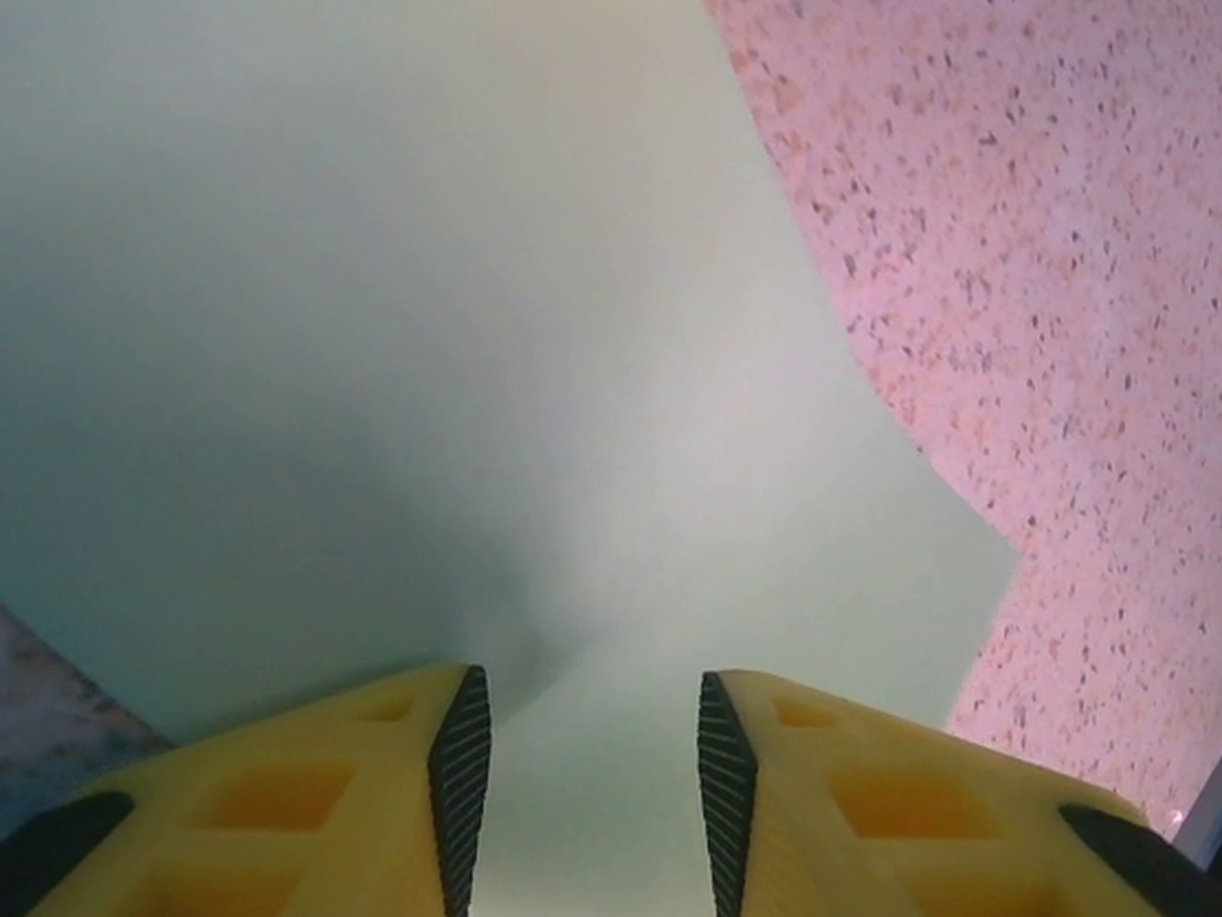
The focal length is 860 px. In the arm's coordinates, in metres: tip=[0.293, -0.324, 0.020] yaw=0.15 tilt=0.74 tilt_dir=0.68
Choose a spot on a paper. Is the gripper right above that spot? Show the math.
Paper: pixel (321, 264)
Where the gripper would land: (541, 676)
Offset right in the image ≈ -0.025 m
Offset up in the image ≈ 0.047 m
Image right, in the arm's axes = (cos(yaw), sin(yaw)) = (cos(0.15), sin(0.15)) = (0.989, 0.149)
Image up, in the arm's axes = (-sin(yaw), cos(yaw)) = (-0.149, 0.989)
Move = offset right × image right + offset up × image up = -0.025 × (0.989, 0.149) + 0.047 × (-0.149, 0.989) = (-0.032, 0.043) m
Target = tip + move = (0.293, -0.324) + (-0.032, 0.043) = (0.261, -0.281) m
Distance to move = √((-0.032)² + 0.043²) = 0.054 m
Lined up (within 0.02 m)? 0.054 ≥ 0.02, so no
